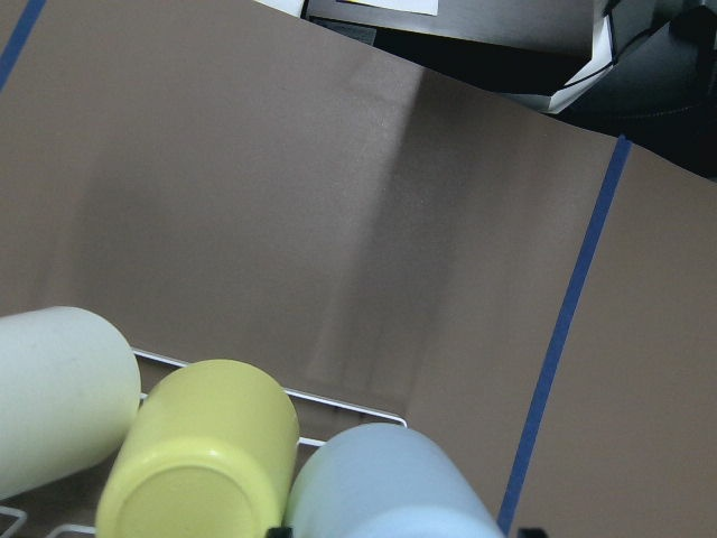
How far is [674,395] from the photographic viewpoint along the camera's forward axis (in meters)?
0.352

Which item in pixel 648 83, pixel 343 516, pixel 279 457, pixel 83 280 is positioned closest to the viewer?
pixel 343 516

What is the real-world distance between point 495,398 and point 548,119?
196mm

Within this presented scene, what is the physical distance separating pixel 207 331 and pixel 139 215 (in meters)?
0.085

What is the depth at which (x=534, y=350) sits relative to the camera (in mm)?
344

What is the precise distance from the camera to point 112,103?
0.332 metres

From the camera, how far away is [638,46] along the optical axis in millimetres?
475

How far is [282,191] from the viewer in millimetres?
338

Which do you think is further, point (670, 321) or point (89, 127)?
point (670, 321)

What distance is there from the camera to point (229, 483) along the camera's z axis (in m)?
0.164

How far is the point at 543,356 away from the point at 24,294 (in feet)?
1.083

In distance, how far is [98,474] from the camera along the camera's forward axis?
1.000ft

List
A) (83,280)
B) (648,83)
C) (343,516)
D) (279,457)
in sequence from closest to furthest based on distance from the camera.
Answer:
(343,516) → (279,457) → (83,280) → (648,83)

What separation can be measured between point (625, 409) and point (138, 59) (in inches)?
15.61

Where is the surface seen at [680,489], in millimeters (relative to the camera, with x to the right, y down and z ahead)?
(215, 149, 345)

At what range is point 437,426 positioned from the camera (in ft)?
1.089

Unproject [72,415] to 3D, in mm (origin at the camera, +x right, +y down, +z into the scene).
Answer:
(-107, 55, 192)

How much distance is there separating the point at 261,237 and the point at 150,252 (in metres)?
0.069

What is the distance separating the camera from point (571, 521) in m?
0.335

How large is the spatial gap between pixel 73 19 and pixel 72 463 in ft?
0.927

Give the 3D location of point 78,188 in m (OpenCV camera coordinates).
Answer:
(-0.176, -0.049, 0.324)

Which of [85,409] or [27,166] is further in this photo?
[27,166]

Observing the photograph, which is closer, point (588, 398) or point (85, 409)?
point (85, 409)
